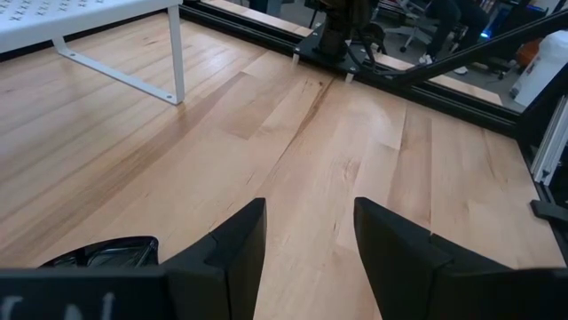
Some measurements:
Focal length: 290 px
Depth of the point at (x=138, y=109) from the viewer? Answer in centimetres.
~37.1 centimetres

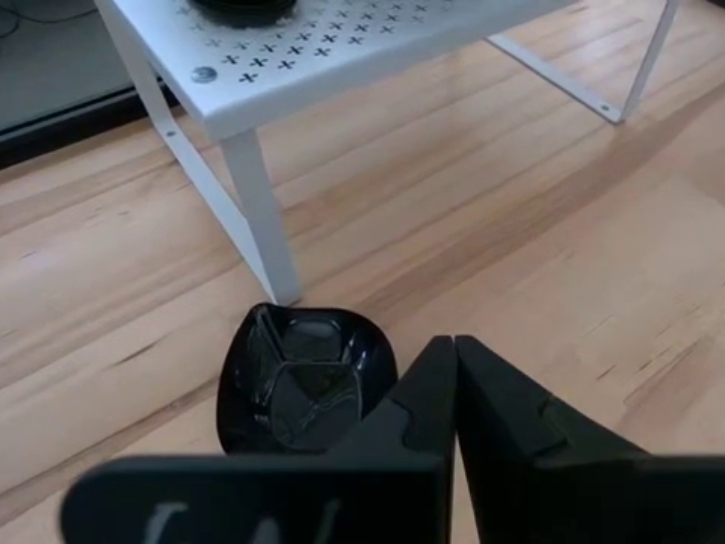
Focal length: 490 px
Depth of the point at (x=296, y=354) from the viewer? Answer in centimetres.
~24.8 centimetres

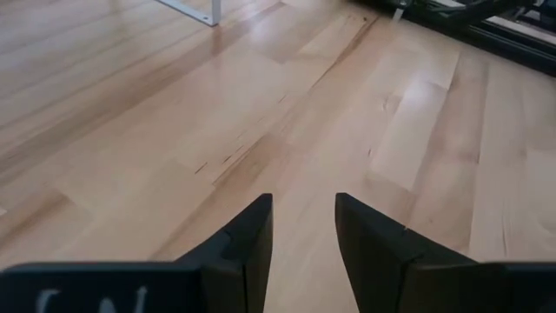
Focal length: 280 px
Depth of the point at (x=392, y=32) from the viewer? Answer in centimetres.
~44.7 centimetres

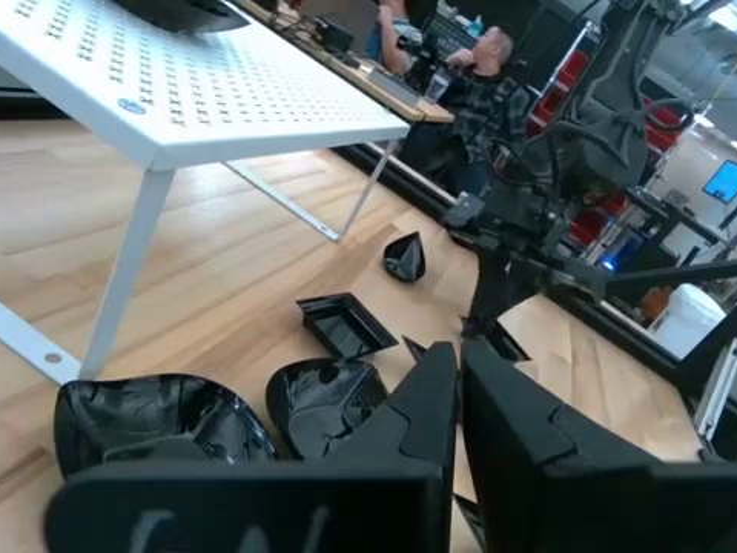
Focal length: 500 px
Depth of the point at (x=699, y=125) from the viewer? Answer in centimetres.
~322.3 centimetres

